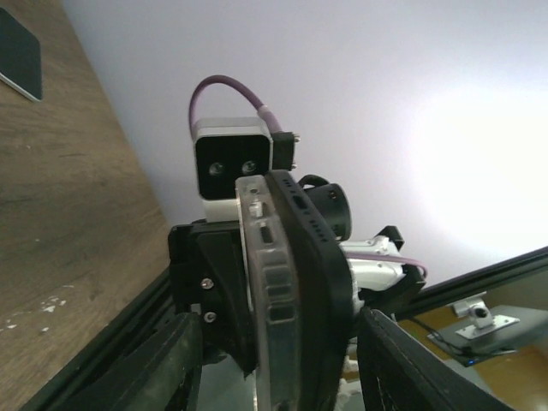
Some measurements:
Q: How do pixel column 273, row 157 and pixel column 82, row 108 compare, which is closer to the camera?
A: pixel column 273, row 157
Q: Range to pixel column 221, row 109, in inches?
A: about 30.0 inches
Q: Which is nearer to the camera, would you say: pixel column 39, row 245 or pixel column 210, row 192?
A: pixel column 210, row 192
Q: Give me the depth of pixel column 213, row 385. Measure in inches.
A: about 26.2 inches
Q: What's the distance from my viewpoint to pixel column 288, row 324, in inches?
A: about 3.5 inches
